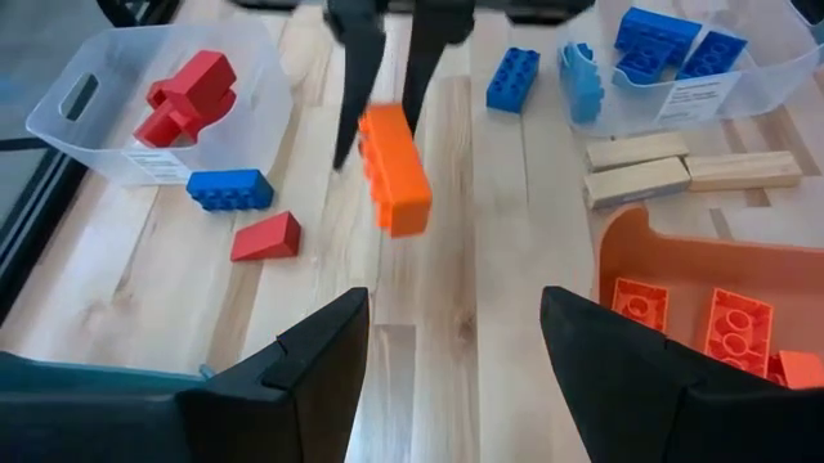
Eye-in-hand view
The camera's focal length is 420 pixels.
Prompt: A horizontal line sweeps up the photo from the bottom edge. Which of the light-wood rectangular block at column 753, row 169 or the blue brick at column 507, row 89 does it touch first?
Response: The light-wood rectangular block

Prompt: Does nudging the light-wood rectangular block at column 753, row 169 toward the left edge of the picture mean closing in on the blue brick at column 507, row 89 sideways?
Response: Yes

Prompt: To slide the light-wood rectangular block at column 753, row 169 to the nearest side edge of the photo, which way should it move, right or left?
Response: Right

